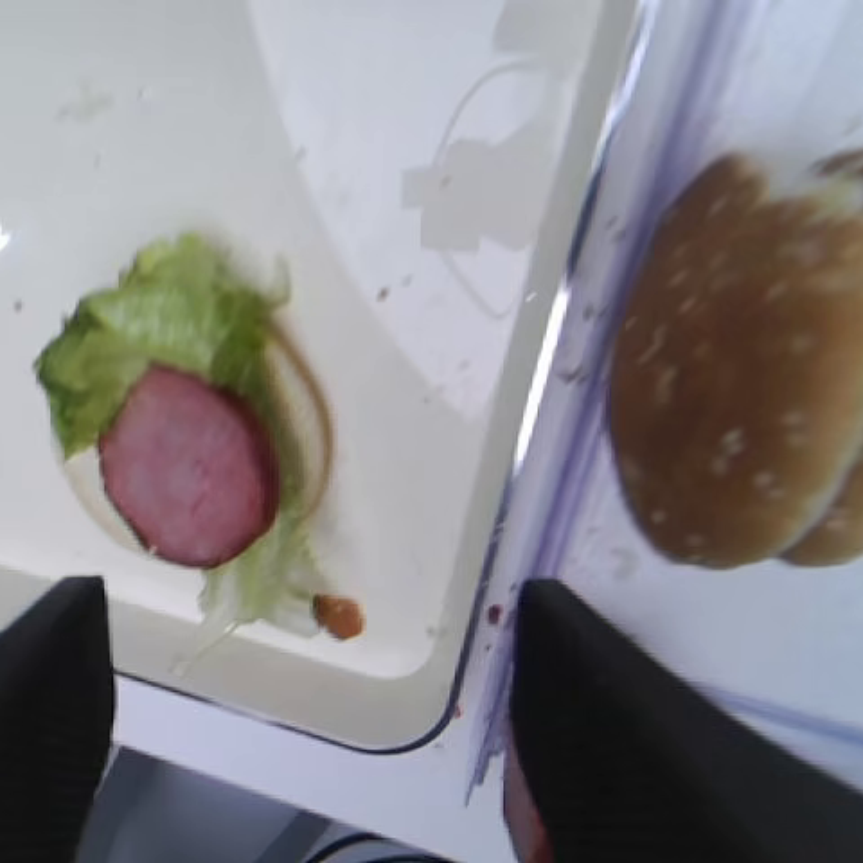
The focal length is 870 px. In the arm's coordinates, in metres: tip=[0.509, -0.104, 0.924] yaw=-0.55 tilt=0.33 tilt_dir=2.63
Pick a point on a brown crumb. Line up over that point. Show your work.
Brown crumb: at (335, 612)
Going straight down, the gripper lands at: (480, 333)
Error right in the image ≈ -0.040 m
Error up in the image ≈ -0.103 m
Image right, in the arm's axes = (cos(yaw), sin(yaw)) = (cos(-0.55), sin(-0.55)) = (0.853, -0.523)
Image up, in the arm's axes = (-sin(yaw), cos(yaw)) = (0.523, 0.853)
Move = error right · image right + error up · image up = -0.040 · (0.853, -0.523) + (-0.103) · (0.523, 0.853) = (-0.088, -0.067) m
Goal = tip + move = (0.509, -0.104) + (-0.088, -0.067) = (0.421, -0.171) m
Length of the move = √((-0.088)² + (-0.067)²) = 0.111 m
Lined up before moving (within 0.02 m)? 0.111 ≥ 0.02, so no
